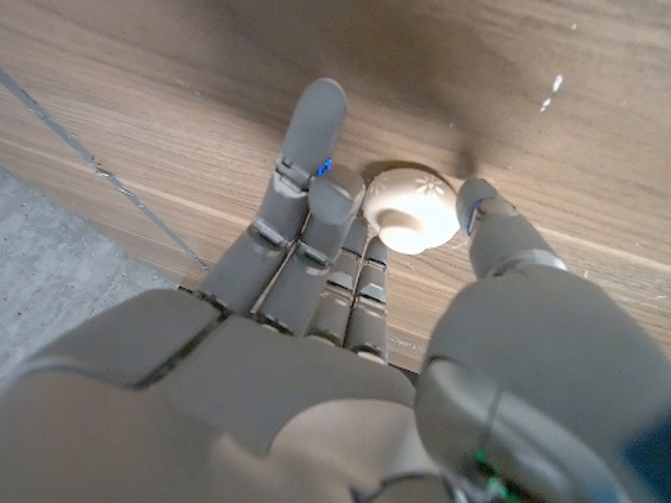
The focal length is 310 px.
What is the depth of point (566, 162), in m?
0.122
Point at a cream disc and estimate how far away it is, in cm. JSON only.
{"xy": [413, 207], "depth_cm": 15.1}
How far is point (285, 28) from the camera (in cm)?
11.4
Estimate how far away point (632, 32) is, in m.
0.082
